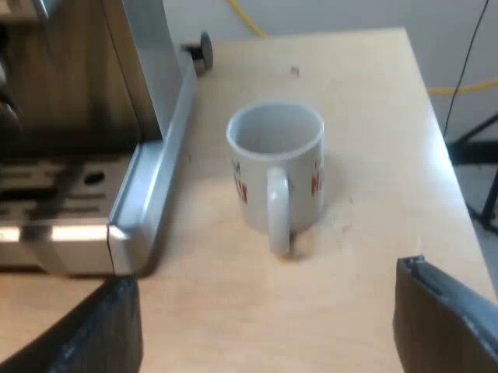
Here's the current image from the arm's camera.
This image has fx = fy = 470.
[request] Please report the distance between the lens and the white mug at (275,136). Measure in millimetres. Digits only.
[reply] 442
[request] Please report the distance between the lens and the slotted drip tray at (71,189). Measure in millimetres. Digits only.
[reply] 415
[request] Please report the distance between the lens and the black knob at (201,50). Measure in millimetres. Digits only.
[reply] 635
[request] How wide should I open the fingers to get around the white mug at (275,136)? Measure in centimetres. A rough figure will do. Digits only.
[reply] 7
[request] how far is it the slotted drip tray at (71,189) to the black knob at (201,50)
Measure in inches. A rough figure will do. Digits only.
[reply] 12
